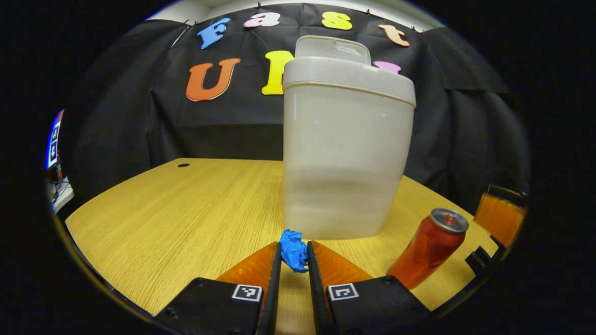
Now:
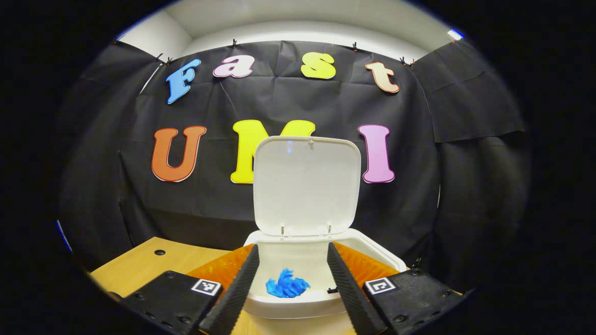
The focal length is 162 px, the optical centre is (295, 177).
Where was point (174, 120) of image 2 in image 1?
[208, 58]
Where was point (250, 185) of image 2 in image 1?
[280, 96]
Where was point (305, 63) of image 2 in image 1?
[325, 18]
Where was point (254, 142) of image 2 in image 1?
[283, 63]
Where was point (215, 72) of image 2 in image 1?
[245, 24]
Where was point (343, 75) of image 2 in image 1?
[358, 29]
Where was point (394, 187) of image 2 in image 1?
hidden
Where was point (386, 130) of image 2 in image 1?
[398, 68]
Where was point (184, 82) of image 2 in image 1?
[216, 33]
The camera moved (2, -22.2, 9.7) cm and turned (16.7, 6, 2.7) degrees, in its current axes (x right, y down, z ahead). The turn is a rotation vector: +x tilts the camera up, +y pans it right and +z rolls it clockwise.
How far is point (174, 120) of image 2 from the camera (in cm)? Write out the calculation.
In image 1: (208, 58)
Lens distortion: too large to triangulate
Depth by eye ≈ 56.5 cm
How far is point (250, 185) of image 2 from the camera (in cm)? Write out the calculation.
In image 1: (280, 96)
Lens distortion: too large to triangulate
Depth by eye ≈ 59.4 cm
